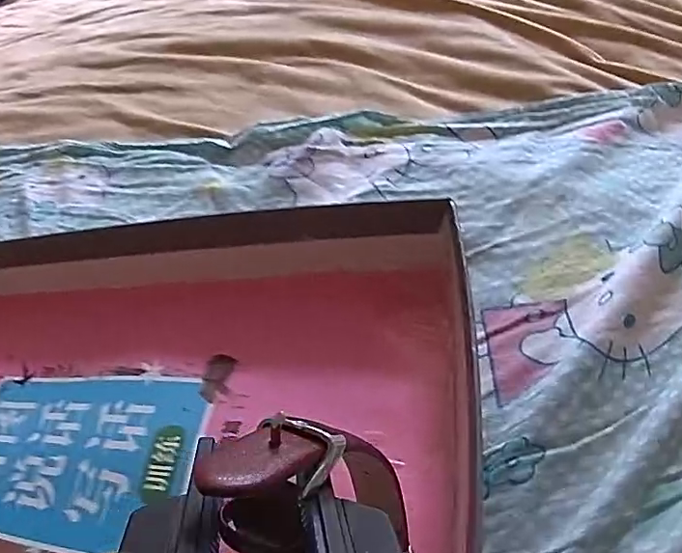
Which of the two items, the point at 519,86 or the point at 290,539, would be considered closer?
the point at 290,539

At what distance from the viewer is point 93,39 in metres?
0.672

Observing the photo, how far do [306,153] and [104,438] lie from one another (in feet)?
0.635

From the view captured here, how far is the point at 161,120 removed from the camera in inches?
17.32

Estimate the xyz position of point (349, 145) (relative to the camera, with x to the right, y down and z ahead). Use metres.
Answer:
(0.006, -0.077, 0.345)

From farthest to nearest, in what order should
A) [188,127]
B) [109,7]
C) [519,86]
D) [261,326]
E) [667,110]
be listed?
[109,7]
[188,127]
[519,86]
[667,110]
[261,326]

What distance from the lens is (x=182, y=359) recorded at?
24.9cm

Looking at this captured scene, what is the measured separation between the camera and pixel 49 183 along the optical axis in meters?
0.398

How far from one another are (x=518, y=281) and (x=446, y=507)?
10.7 centimetres

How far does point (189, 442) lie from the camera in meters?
0.214

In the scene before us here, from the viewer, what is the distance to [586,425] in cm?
19.2

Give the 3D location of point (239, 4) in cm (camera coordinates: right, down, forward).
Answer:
(-10.9, -31.7, 63.0)

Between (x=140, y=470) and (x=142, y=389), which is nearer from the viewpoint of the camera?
(x=140, y=470)

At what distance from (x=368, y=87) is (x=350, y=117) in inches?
2.81

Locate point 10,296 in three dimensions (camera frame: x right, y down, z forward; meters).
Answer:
(-0.189, 0.010, 0.304)

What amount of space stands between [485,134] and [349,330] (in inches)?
6.41

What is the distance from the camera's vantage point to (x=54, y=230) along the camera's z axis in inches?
13.79

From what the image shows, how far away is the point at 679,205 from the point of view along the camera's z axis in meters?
0.243

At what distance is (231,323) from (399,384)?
0.083 m

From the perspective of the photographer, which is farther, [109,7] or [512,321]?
[109,7]

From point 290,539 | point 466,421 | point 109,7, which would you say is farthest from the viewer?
point 109,7

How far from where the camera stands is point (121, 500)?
198mm

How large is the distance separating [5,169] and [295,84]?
255 mm
